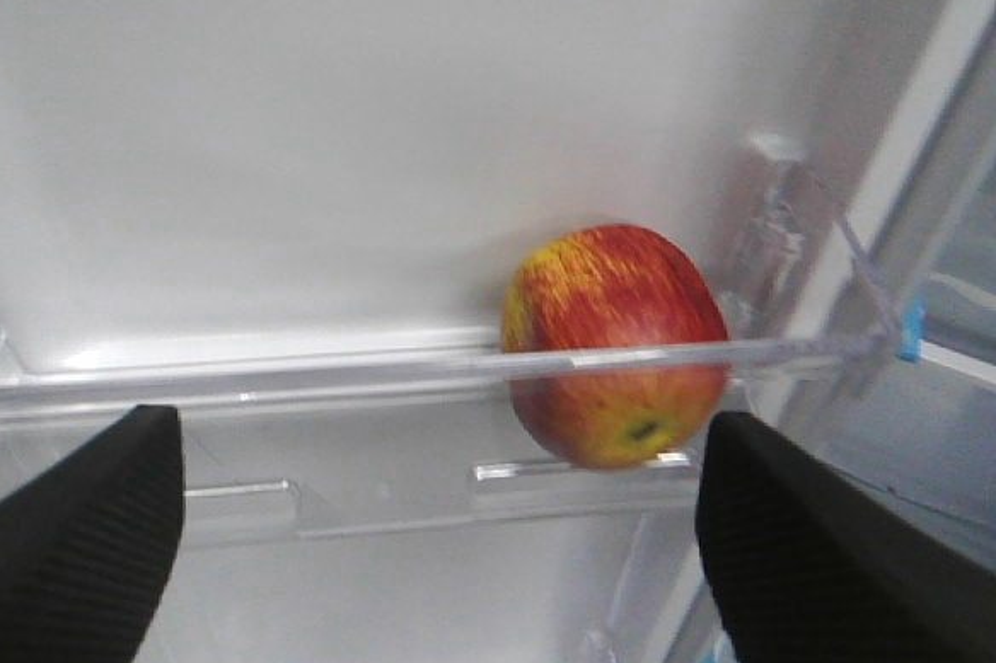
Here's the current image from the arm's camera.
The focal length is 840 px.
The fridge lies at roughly 0.25 m from the camera.
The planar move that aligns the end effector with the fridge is 0.06 m to the left and 0.02 m up.
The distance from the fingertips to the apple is 0.14 m.
